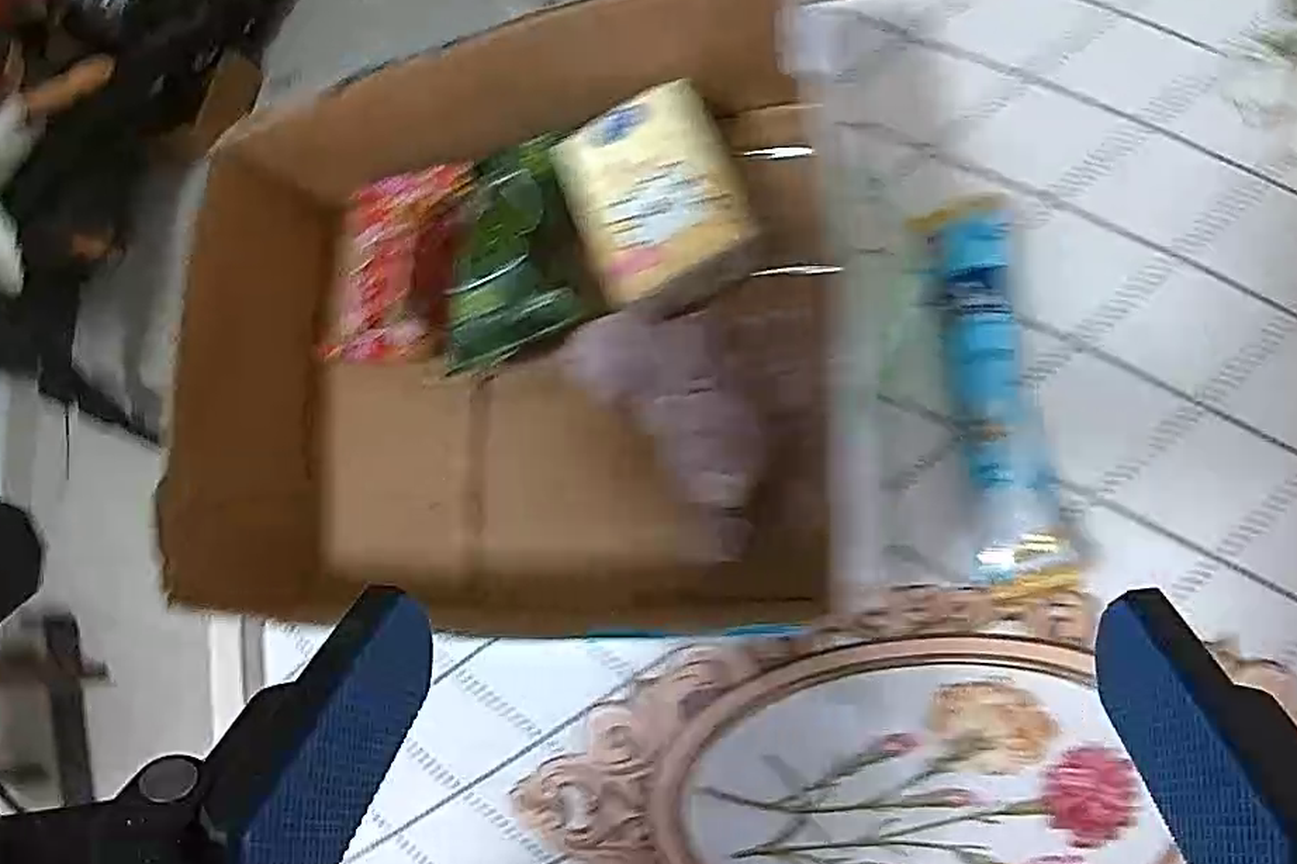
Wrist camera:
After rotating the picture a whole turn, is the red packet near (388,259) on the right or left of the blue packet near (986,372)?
left
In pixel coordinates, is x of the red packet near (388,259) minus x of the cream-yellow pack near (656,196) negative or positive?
negative
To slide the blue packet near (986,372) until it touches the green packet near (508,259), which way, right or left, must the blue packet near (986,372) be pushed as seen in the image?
left
